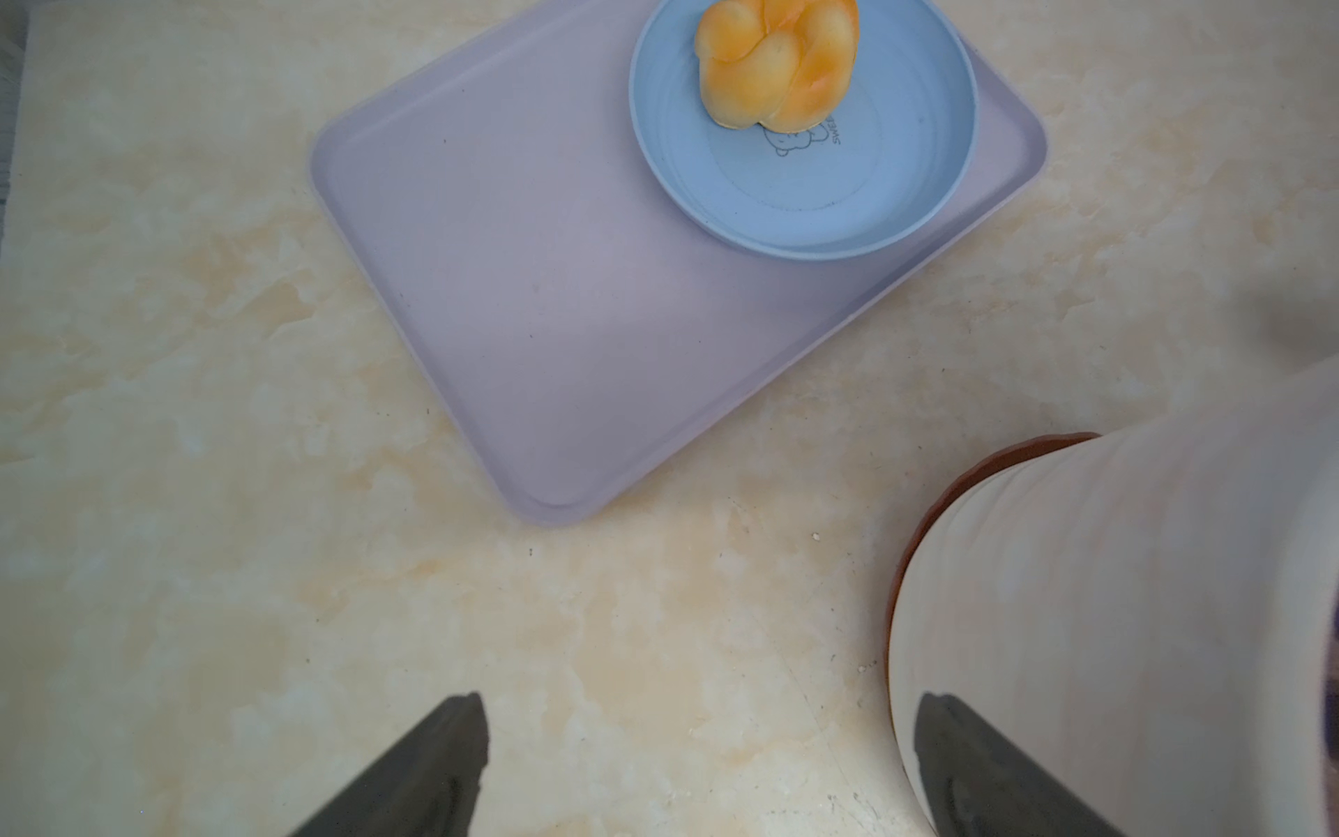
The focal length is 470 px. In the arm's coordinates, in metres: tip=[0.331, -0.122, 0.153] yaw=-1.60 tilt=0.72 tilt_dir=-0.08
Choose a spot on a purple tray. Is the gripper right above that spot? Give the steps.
Purple tray: at (593, 329)
Where the gripper would land: (670, 621)
Offset right in the image ≈ -0.042 m
Offset up in the image ≈ 0.140 m
Image right, in the arm's axes = (cos(yaw), sin(yaw)) = (cos(-1.60), sin(-1.60)) = (-0.029, -1.000)
Image up, in the arm's axes = (-sin(yaw), cos(yaw)) = (1.000, -0.029)
Move = offset right * image right + offset up * image up = -0.042 * (-0.029, -1.000) + 0.140 * (1.000, -0.029) = (0.141, 0.038) m
New position = tip + move = (0.331, -0.122) + (0.141, 0.038) = (0.472, -0.084) m
Length of the move = sqrt(0.141^2 + 0.038^2) = 0.146 m
Lined up (within 0.02 m)? 0.146 >= 0.02, so no
